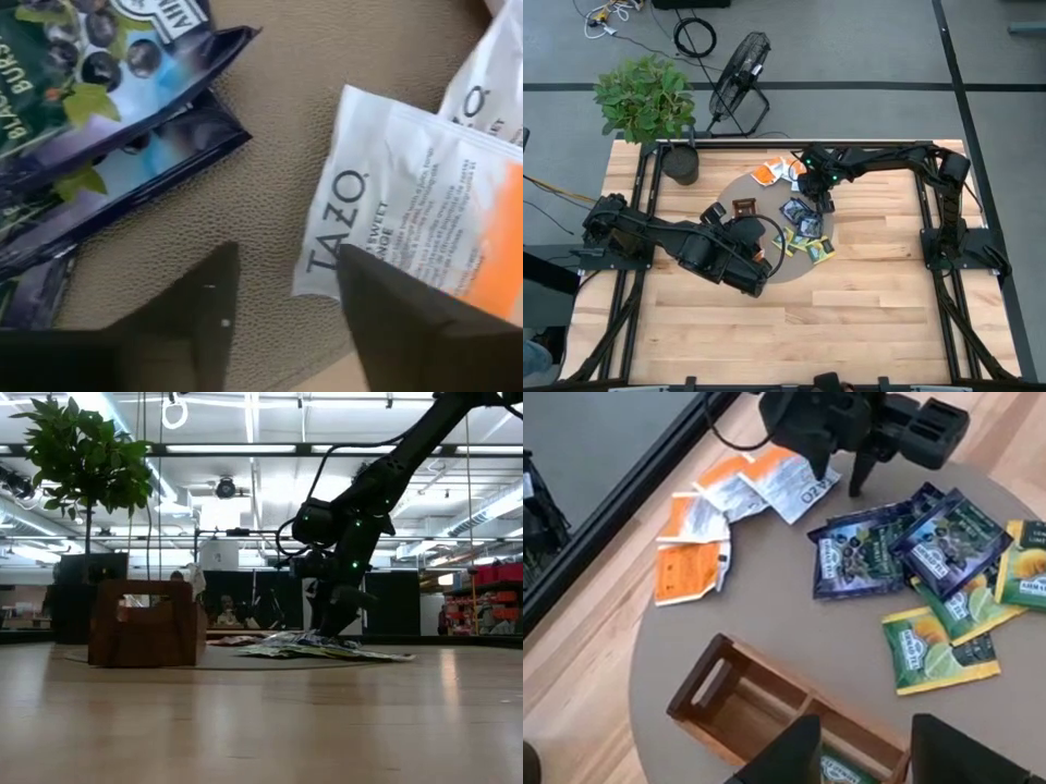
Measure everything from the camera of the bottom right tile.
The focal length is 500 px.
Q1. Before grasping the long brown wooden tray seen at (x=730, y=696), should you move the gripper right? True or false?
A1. False.

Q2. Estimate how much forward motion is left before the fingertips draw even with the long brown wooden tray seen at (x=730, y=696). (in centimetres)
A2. 27 centimetres.

